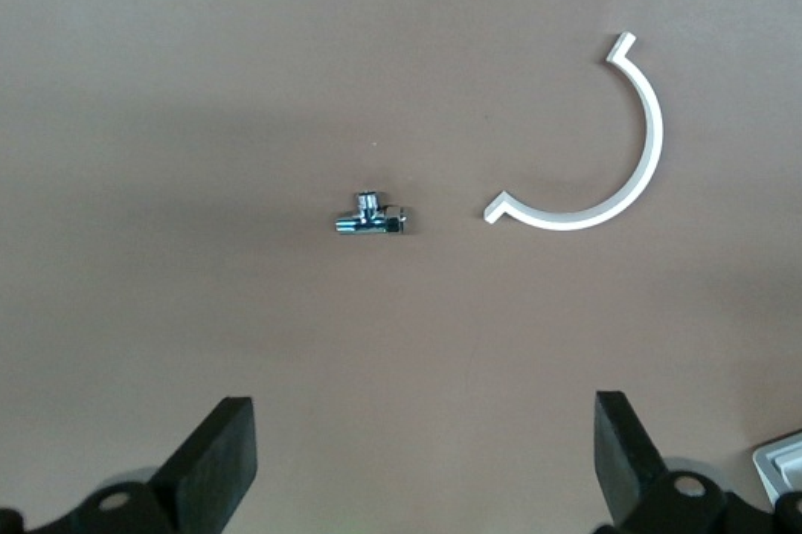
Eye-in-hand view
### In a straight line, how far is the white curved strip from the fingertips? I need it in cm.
33.8 cm.

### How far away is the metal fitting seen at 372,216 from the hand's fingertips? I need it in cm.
The metal fitting seen at 372,216 is 34.9 cm away.

